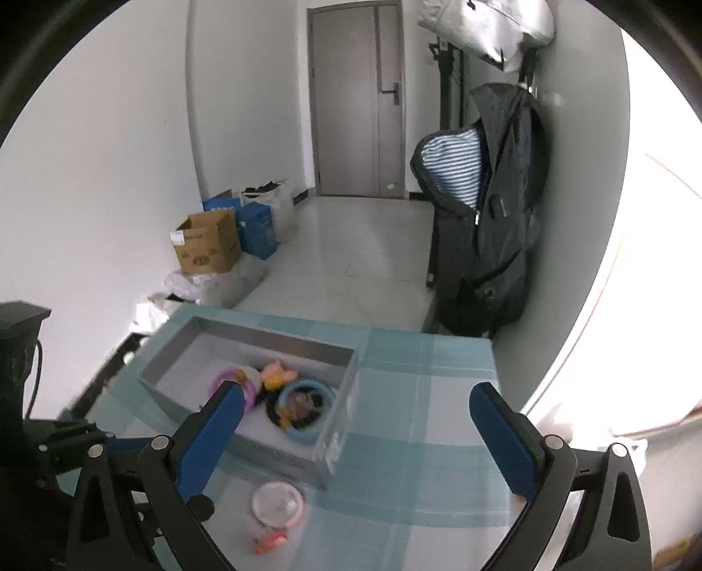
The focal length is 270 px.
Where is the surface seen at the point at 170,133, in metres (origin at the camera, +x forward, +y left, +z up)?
(0.810, 0.843, 0.770)

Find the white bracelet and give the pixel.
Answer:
(277,505)

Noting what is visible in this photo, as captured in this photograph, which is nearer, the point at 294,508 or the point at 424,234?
the point at 294,508

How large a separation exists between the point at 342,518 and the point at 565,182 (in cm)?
46.0

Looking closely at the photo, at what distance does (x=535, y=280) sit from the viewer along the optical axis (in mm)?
384

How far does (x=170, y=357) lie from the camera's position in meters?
0.22

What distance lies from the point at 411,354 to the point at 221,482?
0.23 meters

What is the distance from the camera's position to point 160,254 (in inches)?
37.44

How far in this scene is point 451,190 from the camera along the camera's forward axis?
0.38 metres

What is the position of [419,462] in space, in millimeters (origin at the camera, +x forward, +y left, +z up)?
(185, -48, -125)

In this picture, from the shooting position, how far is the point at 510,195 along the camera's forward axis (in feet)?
1.08

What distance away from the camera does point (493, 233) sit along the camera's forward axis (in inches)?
14.85

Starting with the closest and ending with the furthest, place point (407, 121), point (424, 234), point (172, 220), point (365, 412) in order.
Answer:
point (365, 412), point (172, 220), point (424, 234), point (407, 121)

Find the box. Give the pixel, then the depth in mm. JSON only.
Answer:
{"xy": [271, 340], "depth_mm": 233}

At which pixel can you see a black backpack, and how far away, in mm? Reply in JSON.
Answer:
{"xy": [483, 246], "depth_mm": 395}

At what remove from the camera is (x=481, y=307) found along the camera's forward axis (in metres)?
0.42

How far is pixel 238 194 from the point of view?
1.44 m

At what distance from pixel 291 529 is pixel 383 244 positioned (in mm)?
1489

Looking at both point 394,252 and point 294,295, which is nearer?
point 294,295

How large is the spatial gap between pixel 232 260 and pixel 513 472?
1.22 m
